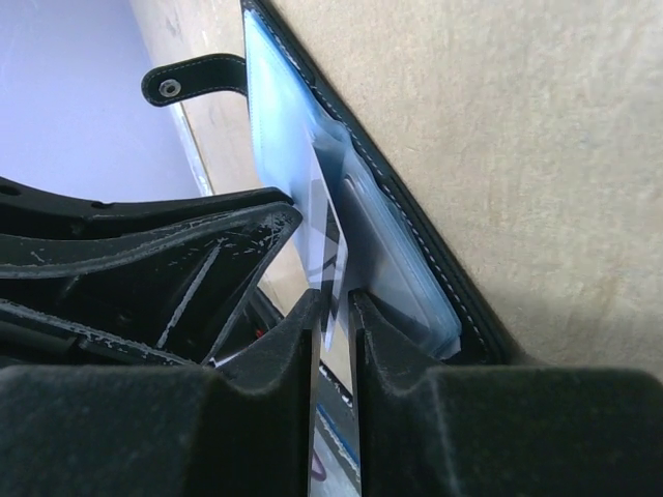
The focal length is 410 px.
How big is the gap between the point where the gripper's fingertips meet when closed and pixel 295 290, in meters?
0.143

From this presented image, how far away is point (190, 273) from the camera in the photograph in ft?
0.544

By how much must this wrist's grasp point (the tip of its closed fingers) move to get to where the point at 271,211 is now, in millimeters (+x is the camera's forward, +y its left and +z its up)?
(22, 27, 34)

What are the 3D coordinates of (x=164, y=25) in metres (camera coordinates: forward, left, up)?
(0.373, 0.162, 0.212)

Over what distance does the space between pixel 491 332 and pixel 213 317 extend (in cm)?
12.0

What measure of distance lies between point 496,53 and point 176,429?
75 millimetres

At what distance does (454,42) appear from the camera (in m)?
0.078

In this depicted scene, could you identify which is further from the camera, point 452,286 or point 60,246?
point 60,246

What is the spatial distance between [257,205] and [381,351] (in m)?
0.115

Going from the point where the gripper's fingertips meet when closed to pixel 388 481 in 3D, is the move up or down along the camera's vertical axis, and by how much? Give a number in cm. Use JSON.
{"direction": "down", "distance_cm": 2.0}

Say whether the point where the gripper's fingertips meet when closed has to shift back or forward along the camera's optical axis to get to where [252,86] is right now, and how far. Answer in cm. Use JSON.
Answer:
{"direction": "forward", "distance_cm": 2.1}

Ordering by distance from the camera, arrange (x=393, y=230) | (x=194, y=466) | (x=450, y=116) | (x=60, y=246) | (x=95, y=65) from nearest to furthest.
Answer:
(x=194, y=466), (x=450, y=116), (x=393, y=230), (x=60, y=246), (x=95, y=65)

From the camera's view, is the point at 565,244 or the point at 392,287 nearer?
the point at 565,244

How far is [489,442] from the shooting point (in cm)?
3.1

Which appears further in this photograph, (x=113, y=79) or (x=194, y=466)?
(x=113, y=79)

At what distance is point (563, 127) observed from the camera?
0.212ft

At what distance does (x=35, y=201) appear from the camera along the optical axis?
0.528 feet

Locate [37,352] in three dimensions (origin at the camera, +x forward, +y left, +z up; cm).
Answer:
(14.5, 10.8, -3.6)

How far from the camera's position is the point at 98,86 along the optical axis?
0.602 metres

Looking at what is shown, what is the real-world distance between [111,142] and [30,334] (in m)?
0.580

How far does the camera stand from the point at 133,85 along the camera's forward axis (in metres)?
0.620

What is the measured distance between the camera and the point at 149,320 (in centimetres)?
16.4

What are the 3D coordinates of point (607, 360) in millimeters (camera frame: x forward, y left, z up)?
(74, -49, -20)

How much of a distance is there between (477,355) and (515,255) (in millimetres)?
31

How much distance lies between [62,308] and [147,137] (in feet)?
1.905

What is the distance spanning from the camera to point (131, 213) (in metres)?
0.170

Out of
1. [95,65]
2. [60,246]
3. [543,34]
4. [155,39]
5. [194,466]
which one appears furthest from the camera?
[95,65]
